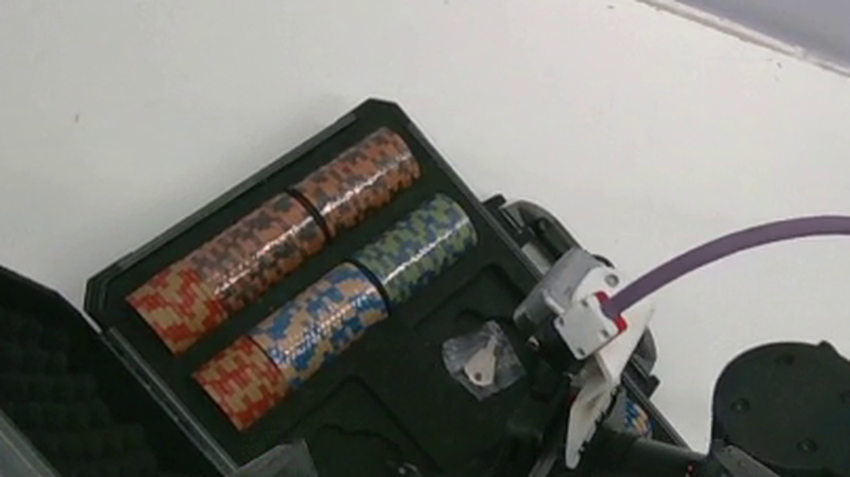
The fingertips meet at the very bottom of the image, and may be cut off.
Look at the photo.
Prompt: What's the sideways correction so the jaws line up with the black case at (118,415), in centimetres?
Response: Left: 19.8 centimetres.

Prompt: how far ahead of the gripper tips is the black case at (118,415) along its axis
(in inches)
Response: Approximately 6.0 inches.

